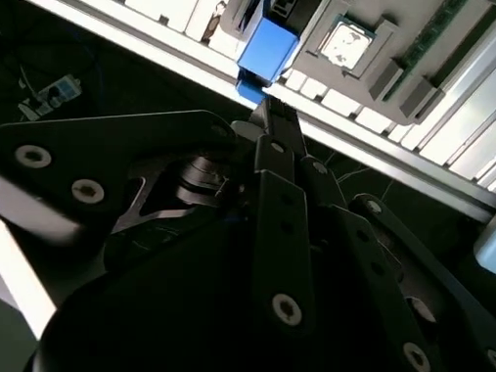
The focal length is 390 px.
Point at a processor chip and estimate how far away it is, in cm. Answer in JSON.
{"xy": [346, 42], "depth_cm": 32.3}
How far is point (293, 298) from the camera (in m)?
0.068
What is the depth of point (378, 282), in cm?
8.0
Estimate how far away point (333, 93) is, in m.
0.367
